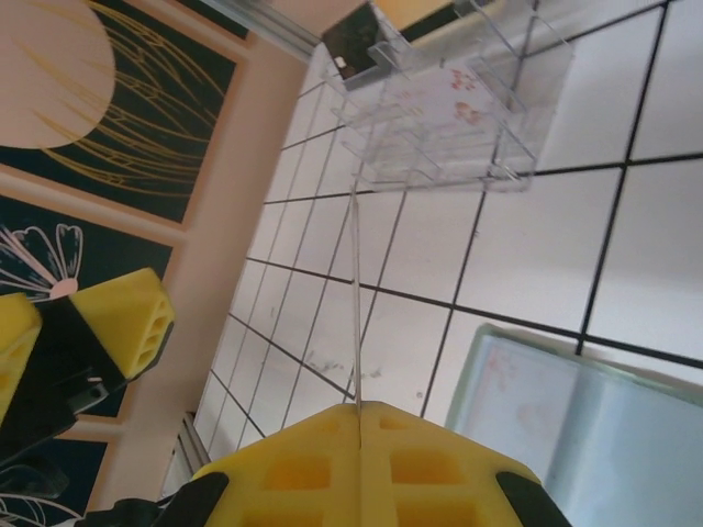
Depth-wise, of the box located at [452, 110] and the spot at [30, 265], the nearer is the box located at [452, 110].
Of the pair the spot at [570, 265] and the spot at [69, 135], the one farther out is the spot at [69, 135].
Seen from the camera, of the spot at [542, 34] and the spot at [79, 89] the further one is the spot at [79, 89].
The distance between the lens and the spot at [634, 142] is 24 cm.
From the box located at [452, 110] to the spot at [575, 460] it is 24 cm.
